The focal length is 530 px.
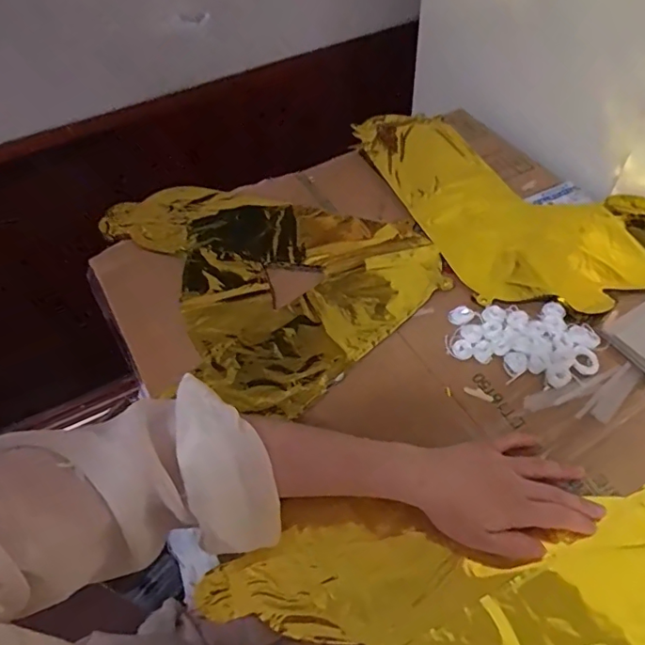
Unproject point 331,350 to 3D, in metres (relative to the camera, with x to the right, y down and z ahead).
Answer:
(0.009, 0.028, 0.533)

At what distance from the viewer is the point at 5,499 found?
0.969ft

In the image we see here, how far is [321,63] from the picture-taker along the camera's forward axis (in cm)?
101.4

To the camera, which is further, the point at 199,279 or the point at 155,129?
the point at 155,129

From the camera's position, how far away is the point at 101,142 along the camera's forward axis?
98.2cm

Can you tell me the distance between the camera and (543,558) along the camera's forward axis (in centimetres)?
41.6

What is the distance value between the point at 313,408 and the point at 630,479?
27.8 cm

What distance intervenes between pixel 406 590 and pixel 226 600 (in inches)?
5.51

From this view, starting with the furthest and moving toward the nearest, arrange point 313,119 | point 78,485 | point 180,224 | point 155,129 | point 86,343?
point 313,119 → point 155,129 → point 180,224 → point 86,343 → point 78,485

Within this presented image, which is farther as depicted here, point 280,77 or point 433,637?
point 280,77

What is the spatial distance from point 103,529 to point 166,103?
0.811m

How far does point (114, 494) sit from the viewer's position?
1.078 feet

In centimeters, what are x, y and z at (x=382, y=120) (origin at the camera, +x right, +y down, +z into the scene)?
(9.0, -30.3, 79.9)

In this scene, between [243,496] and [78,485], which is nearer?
[78,485]

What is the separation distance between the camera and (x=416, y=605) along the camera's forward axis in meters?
0.403

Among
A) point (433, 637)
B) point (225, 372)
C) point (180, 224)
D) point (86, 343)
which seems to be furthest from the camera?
point (180, 224)

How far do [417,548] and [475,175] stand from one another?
486mm

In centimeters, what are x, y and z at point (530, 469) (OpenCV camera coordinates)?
(17.6, 12.4, 44.9)

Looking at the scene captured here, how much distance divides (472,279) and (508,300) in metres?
0.045

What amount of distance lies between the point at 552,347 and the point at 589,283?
9.8cm

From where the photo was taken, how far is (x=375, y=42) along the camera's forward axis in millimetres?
1016

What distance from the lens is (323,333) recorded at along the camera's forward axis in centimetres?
54.5

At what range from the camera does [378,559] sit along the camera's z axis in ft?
1.388
